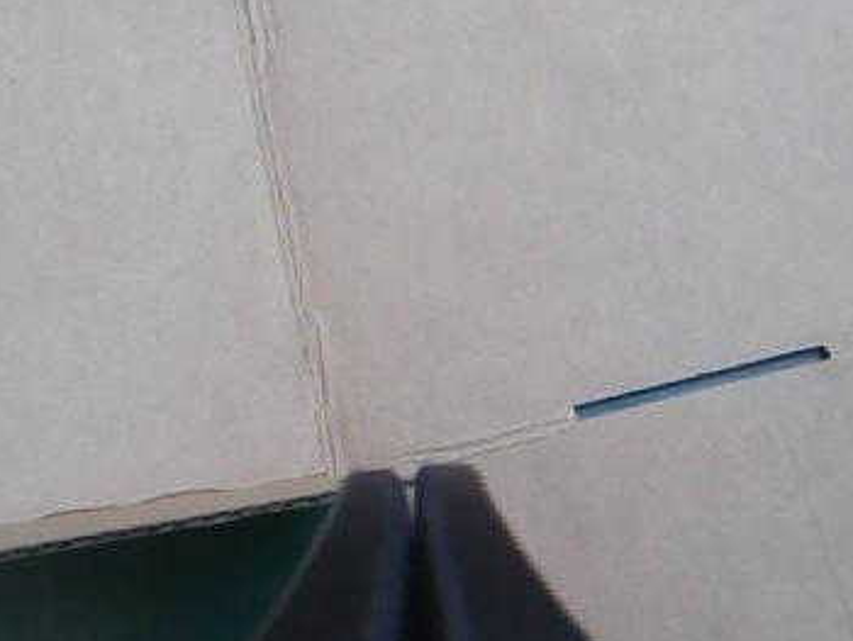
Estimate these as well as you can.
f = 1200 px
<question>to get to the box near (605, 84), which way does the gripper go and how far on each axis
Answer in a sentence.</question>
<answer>Reaching the box near (605, 84) means the fingers travel 2.0 inches to the right, 0.1 inches up and 7.7 inches forward.</answer>
